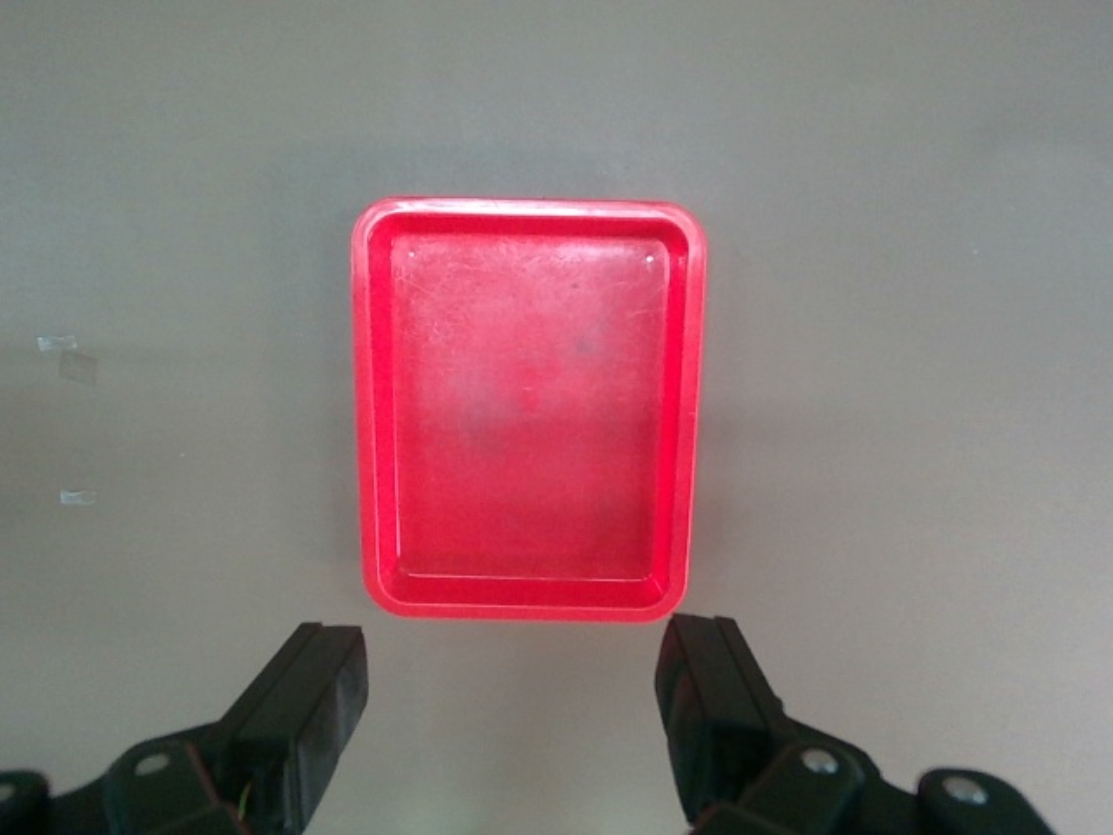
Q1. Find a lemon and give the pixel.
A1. The camera can't see the lemon from here.

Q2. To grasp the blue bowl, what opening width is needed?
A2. I can't spot any blue bowl.

